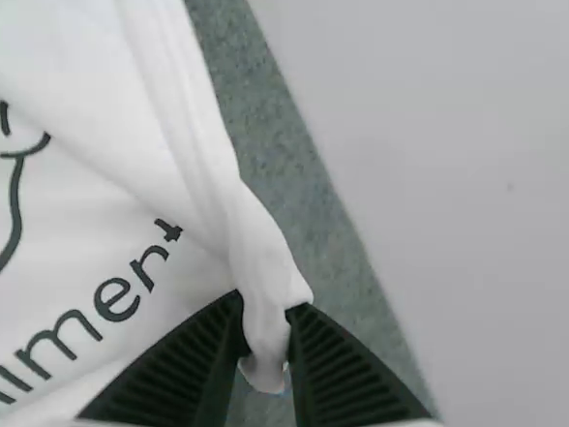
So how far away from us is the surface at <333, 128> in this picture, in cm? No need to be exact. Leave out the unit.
34

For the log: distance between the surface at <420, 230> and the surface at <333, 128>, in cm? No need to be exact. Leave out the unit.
11

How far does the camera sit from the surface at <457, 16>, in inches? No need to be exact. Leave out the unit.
11

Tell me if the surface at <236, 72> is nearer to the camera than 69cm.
Yes

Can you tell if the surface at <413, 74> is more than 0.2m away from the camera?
Yes

